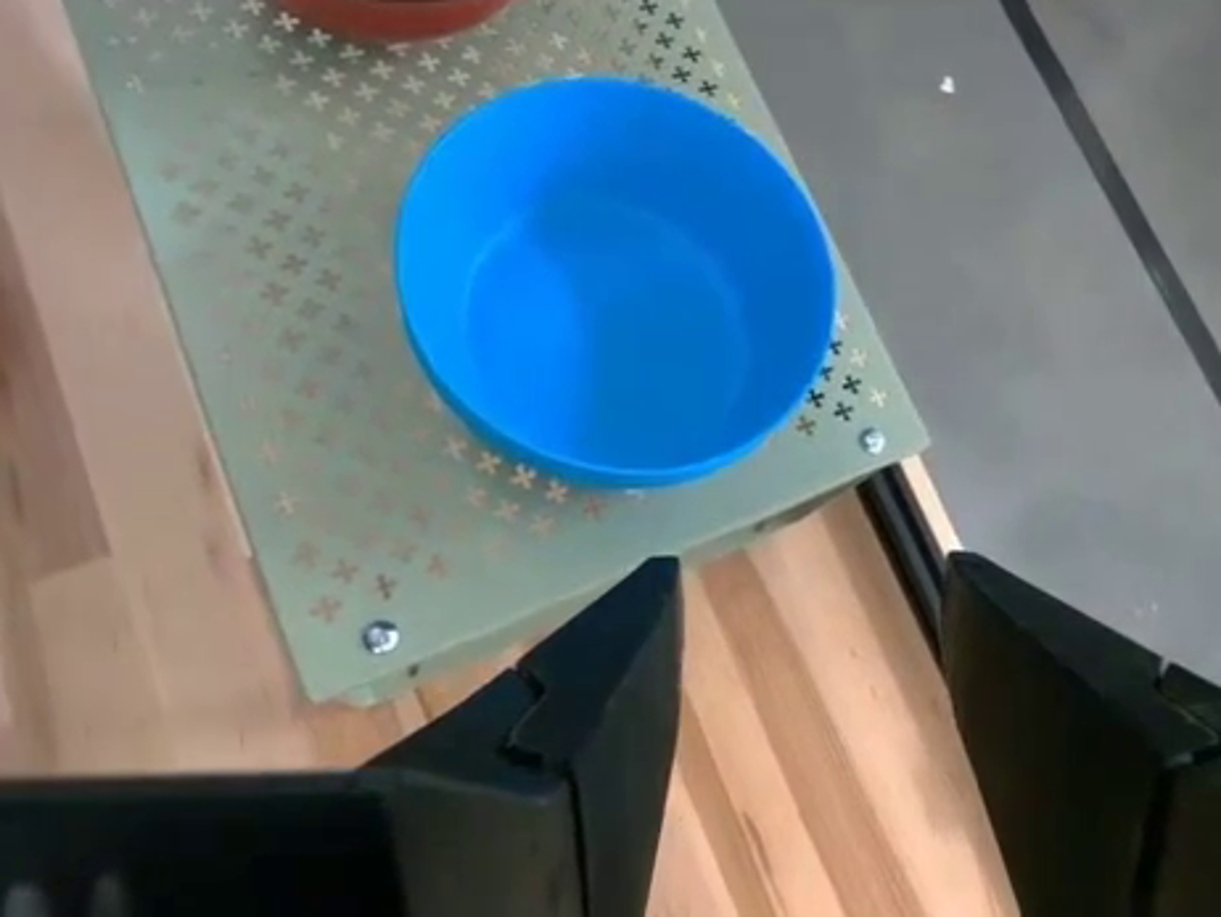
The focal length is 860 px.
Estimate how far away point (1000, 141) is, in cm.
174.3
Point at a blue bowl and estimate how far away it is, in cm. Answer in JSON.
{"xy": [614, 273], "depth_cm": 27.3}
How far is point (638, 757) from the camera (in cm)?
7.7
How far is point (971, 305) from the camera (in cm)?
159.0
